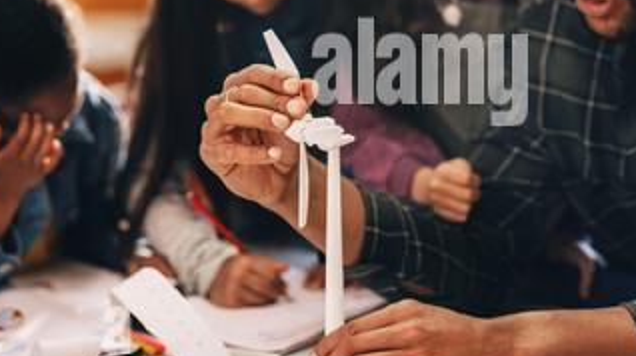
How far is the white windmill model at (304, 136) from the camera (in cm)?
101.7
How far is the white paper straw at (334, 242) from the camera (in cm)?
101.8
